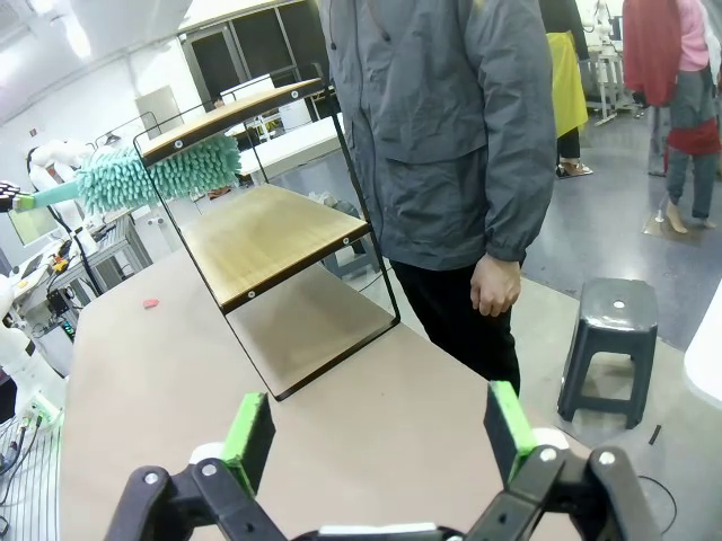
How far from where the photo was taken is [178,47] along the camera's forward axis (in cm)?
505.4

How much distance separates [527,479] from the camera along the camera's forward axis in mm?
86

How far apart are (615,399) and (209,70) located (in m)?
6.831

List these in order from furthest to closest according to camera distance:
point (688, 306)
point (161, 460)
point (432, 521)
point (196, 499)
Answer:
point (688, 306) → point (161, 460) → point (432, 521) → point (196, 499)

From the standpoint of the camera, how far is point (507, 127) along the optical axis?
497 millimetres

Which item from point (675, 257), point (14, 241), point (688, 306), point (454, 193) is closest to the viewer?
point (454, 193)

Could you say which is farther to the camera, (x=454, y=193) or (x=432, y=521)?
(x=454, y=193)

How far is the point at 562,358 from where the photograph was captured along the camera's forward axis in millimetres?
1423

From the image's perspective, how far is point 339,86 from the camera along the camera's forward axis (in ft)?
2.267

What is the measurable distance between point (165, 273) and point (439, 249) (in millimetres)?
738

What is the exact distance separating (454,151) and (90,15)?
4.507 meters

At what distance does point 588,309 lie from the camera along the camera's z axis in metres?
1.057

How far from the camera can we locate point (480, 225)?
65.8cm

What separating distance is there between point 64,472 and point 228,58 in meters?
6.908

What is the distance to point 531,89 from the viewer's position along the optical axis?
18.15 inches

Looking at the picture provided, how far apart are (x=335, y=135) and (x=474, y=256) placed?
4.797ft

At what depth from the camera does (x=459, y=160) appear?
58.9 cm

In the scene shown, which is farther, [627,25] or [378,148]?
[627,25]

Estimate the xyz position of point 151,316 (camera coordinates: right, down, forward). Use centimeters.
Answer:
(-47.4, 8.0, 82.9)

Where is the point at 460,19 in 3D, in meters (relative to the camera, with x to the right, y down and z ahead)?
(0.136, -0.360, 0.468)

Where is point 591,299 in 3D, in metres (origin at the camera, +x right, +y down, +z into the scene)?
(0.686, 0.056, 1.081)

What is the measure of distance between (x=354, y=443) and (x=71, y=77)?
6.226 meters

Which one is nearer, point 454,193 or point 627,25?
point 454,193
